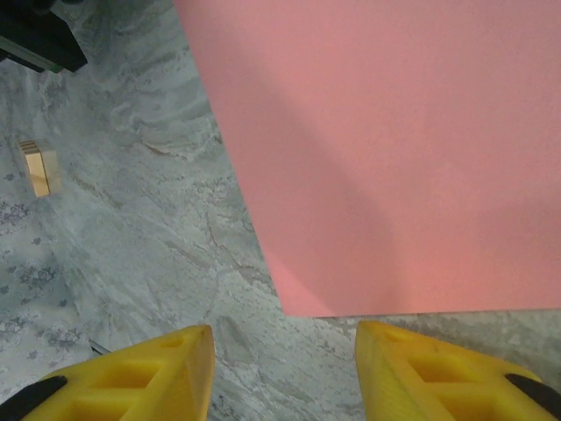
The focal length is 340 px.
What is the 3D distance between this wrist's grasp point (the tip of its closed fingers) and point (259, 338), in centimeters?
7.4

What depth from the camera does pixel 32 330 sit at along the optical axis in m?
0.544

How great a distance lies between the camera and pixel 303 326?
13.4cm

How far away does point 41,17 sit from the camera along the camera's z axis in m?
0.138

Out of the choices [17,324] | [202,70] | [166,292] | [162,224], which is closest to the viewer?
[202,70]

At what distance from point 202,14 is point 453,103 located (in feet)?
0.299

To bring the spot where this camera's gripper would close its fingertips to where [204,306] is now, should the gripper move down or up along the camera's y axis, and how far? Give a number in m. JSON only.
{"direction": "down", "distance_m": 0.019}

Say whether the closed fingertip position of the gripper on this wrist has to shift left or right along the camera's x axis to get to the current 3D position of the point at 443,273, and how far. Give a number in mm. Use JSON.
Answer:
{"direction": "right", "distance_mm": 39}

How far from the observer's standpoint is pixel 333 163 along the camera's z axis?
9.9cm

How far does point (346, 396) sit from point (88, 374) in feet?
0.317

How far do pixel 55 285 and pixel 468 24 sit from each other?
2.233 feet

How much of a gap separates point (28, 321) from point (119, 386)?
616mm

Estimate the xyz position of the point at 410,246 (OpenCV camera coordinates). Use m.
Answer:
(0.034, 0.009, 0.089)

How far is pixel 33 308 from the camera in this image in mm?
550

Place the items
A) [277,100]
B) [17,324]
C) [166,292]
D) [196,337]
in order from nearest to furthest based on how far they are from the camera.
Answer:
[196,337] → [277,100] → [166,292] → [17,324]

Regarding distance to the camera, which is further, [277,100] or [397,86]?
[277,100]

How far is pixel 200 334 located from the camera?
0.083 metres

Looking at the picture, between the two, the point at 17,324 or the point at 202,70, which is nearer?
the point at 202,70

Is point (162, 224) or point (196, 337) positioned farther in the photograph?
point (162, 224)

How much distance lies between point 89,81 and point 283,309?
0.603ft

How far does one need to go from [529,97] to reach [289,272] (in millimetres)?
91

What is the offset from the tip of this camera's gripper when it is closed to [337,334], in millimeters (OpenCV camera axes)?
(19, 9, 28)

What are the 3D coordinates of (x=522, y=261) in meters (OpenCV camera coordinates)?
(0.051, 0.011, 0.071)

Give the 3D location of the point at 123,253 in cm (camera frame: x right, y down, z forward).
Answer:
(-12.9, 3.5, 27.7)

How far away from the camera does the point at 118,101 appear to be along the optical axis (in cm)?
18.9

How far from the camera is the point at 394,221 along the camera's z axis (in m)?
0.090

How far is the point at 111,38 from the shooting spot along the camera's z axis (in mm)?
172
